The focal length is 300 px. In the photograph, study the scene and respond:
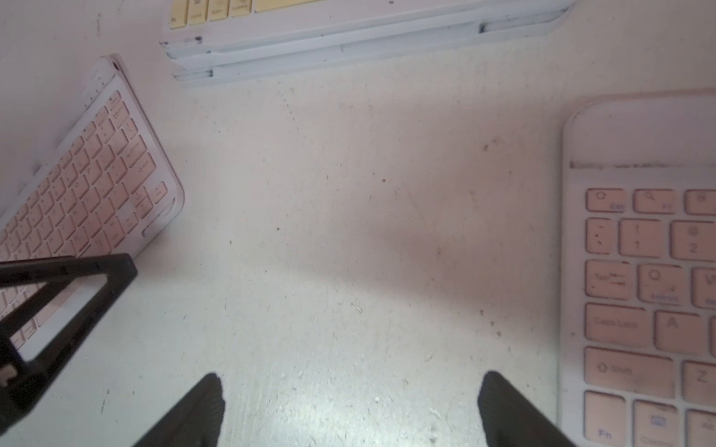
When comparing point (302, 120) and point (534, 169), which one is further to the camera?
point (302, 120)

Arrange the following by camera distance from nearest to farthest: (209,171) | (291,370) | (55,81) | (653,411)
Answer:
(653,411) < (291,370) < (209,171) < (55,81)

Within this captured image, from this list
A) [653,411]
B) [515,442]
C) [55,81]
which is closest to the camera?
[515,442]

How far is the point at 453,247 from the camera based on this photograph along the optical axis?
6.26 inches

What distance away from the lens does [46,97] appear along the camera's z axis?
0.270m

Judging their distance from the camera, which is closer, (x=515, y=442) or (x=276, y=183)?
(x=515, y=442)

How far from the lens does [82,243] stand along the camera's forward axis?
239 mm

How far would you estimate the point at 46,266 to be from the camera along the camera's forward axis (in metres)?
0.152

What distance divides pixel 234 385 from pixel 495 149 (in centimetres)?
19.9

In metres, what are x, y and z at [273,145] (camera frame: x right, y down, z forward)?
(-0.055, -0.047, 0.195)

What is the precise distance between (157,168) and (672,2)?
0.309 m

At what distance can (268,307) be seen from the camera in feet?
0.613

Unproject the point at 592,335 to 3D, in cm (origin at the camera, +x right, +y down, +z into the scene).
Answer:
(10.3, 4.6, 13.8)

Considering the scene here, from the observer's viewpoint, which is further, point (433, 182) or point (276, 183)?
point (276, 183)

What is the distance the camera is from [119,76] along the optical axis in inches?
9.54

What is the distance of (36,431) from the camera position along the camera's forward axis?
23.8 cm

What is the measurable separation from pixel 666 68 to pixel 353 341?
0.632 feet

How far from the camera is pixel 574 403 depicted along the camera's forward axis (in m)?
0.139

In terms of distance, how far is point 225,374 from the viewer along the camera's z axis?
193 mm

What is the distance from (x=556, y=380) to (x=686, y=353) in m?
0.049

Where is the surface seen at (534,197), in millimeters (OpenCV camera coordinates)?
(86, -12, 150)

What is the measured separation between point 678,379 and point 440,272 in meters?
0.101

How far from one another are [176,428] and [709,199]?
20.6 cm
